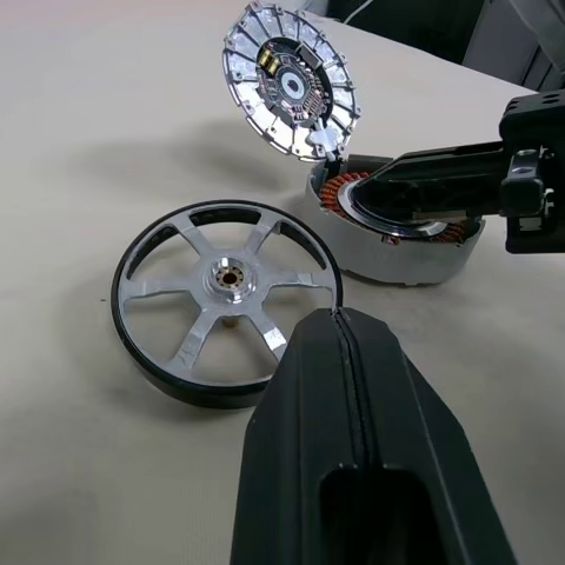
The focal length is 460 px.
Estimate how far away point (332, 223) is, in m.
0.220
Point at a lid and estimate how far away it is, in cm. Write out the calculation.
Position in the image: (287, 77)
Edge pixels: (235, 24), (347, 142)
Size in pixels = sqrt((347 - 235)**2 + (142 - 24)**2) = 163 px
True size ~ 8.5 cm
Depth = focal length * true size / size in pixels = 460 * 8.5 / 163 = 24.0 cm
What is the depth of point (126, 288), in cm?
17.2
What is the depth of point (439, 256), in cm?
21.9
